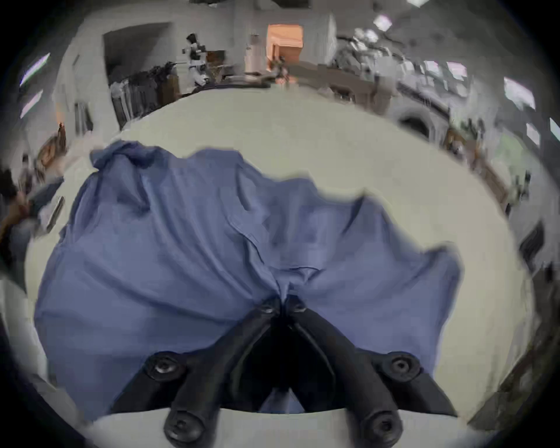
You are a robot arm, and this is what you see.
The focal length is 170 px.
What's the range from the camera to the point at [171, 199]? 165 millimeters.
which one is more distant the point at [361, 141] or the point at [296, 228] The point at [361, 141].
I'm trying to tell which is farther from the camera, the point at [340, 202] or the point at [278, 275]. The point at [340, 202].
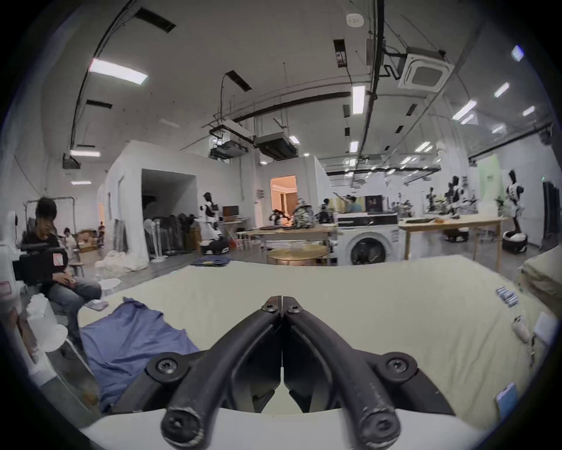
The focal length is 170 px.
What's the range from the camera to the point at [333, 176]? 8679 millimeters.
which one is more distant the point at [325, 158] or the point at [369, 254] The point at [325, 158].
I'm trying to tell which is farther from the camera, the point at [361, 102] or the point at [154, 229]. The point at [154, 229].
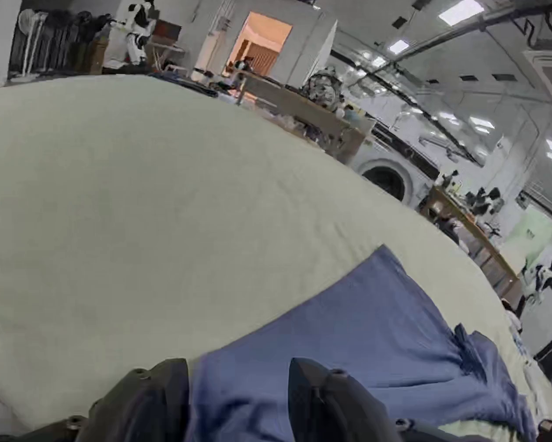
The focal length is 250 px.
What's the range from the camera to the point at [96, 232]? 183 millimeters.
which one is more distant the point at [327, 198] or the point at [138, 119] The point at [327, 198].
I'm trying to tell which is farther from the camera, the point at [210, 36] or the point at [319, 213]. The point at [210, 36].
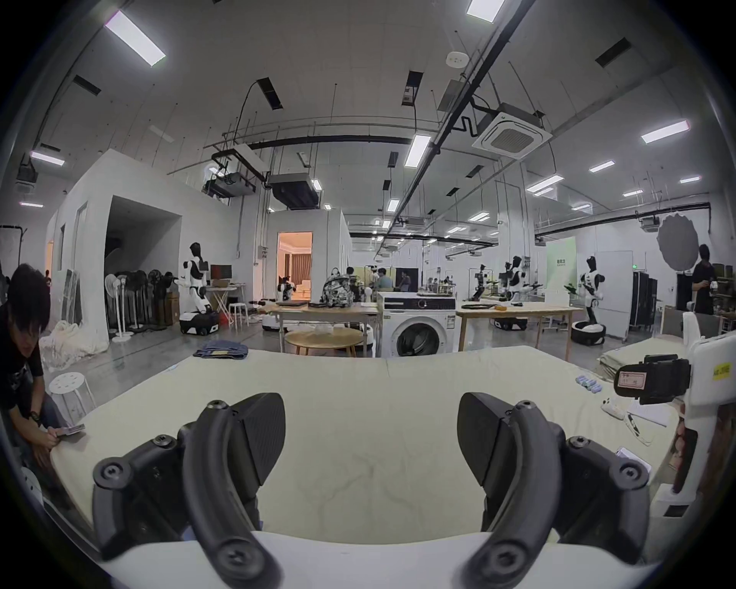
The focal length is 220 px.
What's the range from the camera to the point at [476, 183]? 7855 millimeters.
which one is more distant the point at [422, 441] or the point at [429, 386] The point at [429, 386].
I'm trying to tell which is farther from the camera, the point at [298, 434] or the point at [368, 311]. The point at [368, 311].
